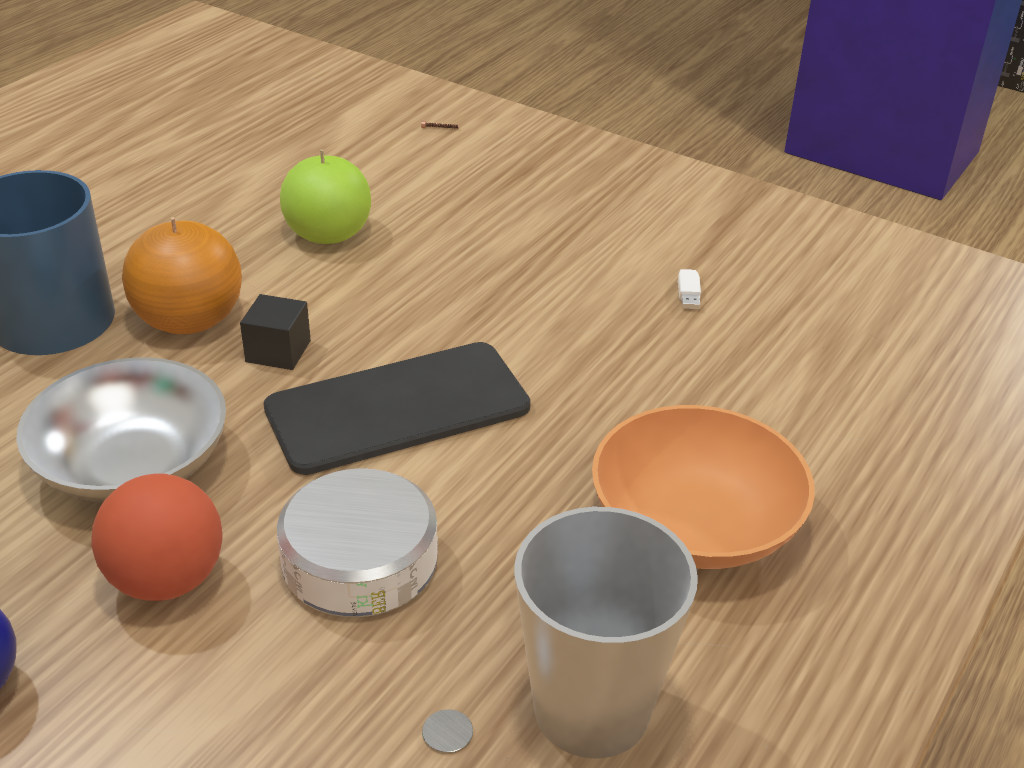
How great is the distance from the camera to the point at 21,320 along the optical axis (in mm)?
822

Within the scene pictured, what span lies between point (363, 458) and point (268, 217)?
292 mm

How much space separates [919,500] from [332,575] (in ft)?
1.140

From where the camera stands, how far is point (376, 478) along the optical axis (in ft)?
2.312

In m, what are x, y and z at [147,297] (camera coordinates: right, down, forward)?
(-0.234, -0.056, 0.819)

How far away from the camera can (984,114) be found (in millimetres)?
2575

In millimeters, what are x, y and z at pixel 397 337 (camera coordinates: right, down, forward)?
(-77, -31, 864)

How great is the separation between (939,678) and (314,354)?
0.435 m

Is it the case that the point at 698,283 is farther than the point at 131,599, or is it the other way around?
the point at 698,283

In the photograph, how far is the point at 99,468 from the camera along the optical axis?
0.751m

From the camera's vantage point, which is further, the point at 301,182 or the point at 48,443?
the point at 301,182

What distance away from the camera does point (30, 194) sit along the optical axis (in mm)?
853

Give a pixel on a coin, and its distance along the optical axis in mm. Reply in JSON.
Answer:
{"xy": [447, 731], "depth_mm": 616}

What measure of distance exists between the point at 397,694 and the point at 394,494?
112mm

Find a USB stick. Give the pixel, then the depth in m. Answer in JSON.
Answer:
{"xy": [689, 289], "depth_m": 0.900}

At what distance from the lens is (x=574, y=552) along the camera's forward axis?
0.608m

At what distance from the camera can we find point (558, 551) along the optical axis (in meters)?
0.603

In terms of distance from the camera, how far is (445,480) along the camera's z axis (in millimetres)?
756

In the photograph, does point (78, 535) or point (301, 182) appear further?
point (301, 182)
